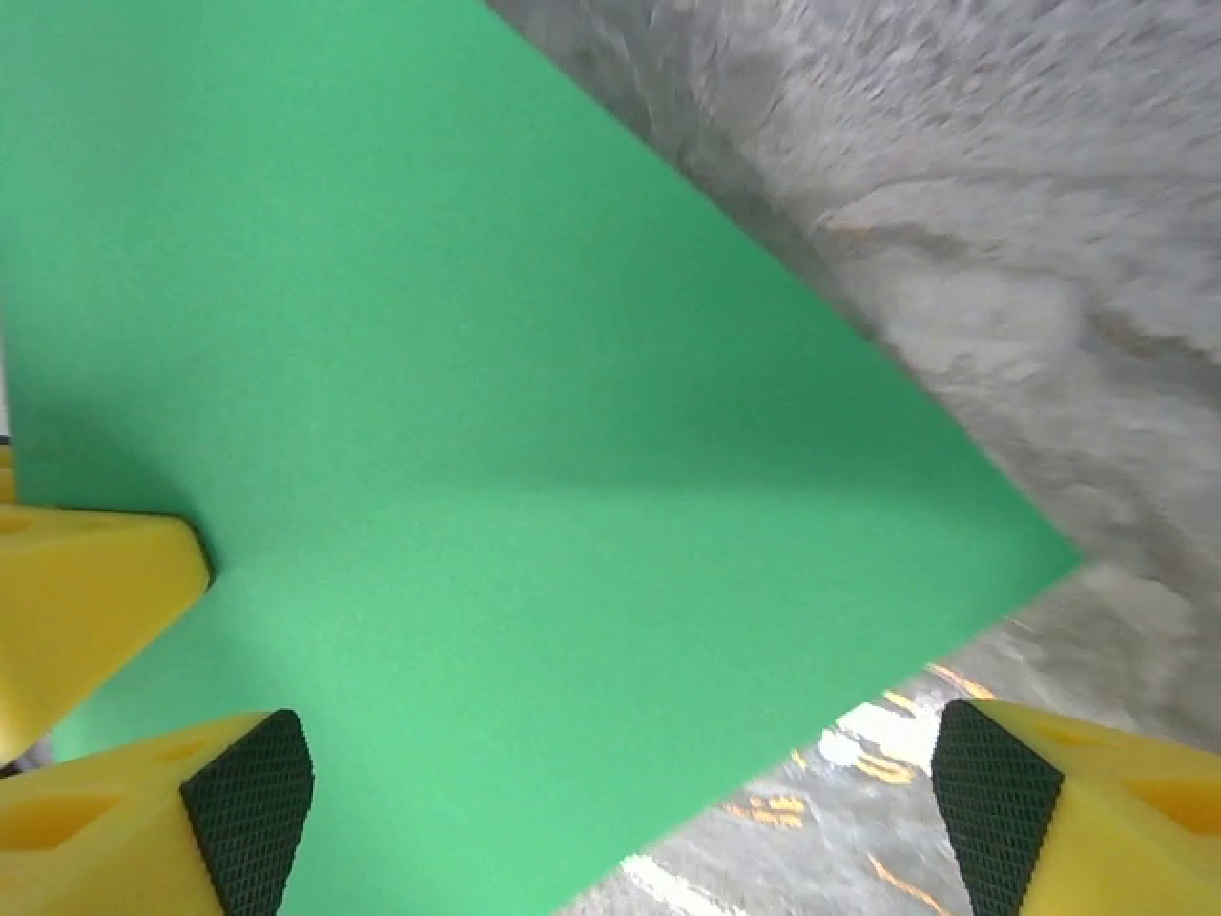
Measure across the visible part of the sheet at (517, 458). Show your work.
Real size ≈ 16.3 cm
Endpoints: (18, 458), (983, 458)
Size in pixels = 983 − 18 = 965 px
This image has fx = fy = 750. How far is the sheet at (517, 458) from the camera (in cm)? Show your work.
Depth = focal length × real size ÷ size in pixels = 750 × 16.3 ÷ 965 = 12.7 cm
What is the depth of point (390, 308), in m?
0.121
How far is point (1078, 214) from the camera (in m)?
0.094
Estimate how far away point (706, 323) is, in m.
0.115
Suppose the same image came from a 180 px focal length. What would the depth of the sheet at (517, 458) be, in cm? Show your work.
Depth = focal length × real size ÷ size in pixels = 180 × 16.3 ÷ 965 = 3.0 cm
